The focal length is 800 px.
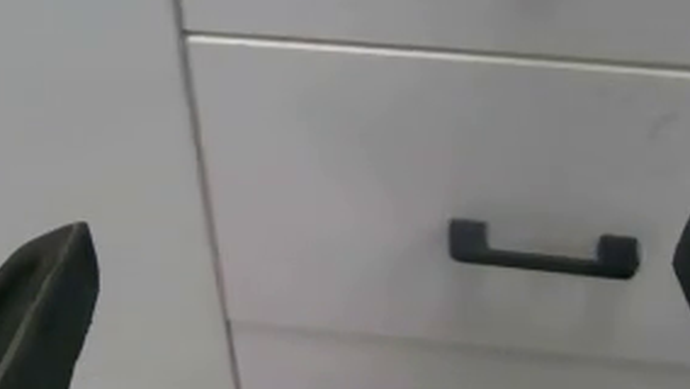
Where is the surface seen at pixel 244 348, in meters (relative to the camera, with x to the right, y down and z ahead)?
(-0.068, 0.105, 0.522)

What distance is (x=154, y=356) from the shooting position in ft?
1.76

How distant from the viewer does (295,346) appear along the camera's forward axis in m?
0.52

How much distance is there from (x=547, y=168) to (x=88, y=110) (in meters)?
0.23

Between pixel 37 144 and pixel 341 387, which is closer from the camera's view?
pixel 37 144

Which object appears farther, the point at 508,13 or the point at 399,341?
the point at 399,341

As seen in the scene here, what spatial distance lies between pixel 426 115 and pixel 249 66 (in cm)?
8.5

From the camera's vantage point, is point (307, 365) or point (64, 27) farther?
point (307, 365)

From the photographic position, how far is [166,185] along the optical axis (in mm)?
421

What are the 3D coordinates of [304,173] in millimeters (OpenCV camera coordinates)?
(-21, -9, 408)

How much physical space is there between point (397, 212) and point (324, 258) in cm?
5.6

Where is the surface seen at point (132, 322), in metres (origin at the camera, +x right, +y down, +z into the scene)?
(-0.141, 0.085, 0.511)

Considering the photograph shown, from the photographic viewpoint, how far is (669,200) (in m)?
0.40

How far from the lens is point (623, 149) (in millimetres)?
381

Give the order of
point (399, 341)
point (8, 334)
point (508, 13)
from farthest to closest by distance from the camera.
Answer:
point (399, 341) → point (508, 13) → point (8, 334)

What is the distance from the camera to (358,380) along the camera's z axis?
53.9 cm

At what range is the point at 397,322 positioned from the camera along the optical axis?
1.603ft

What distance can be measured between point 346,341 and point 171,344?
0.12 m

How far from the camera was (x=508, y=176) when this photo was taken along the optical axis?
0.40m

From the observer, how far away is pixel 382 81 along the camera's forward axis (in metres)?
0.36

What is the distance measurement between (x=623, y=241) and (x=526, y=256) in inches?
2.12

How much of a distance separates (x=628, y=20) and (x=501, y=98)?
0.203ft

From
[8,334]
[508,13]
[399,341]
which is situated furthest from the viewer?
[399,341]
